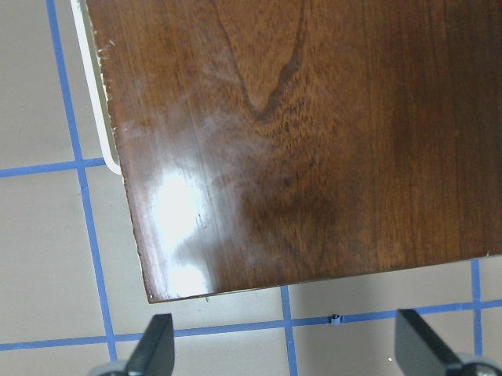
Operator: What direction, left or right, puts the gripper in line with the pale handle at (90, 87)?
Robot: I'd say left.
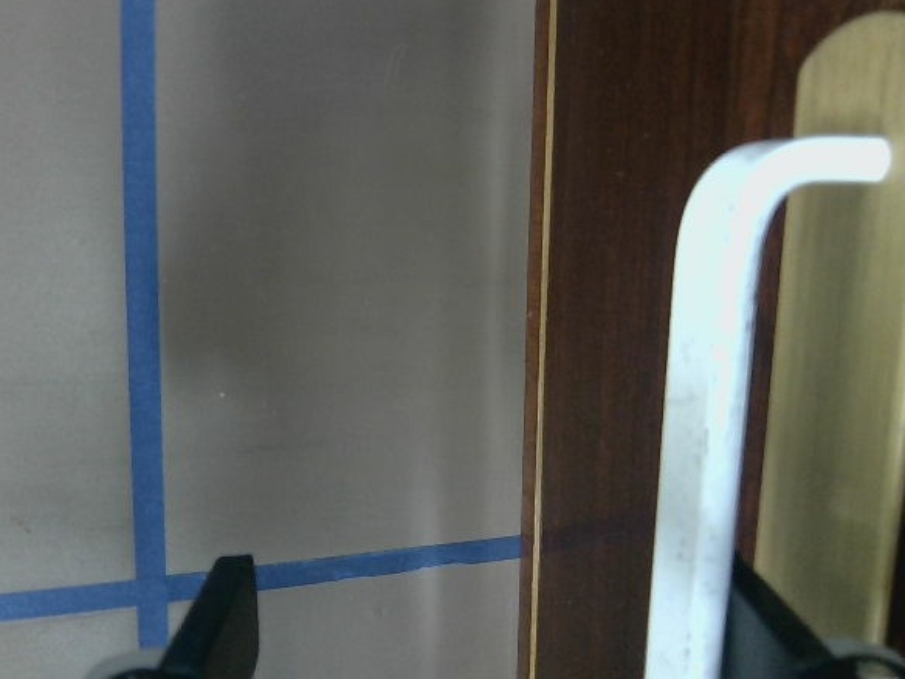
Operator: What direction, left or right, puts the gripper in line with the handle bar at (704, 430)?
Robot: I'd say right.
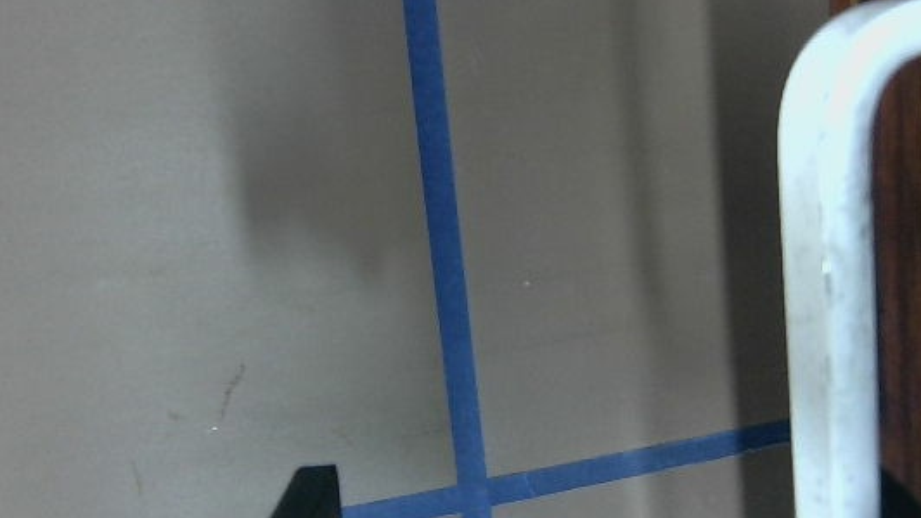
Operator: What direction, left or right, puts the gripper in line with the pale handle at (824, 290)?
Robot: I'd say right.
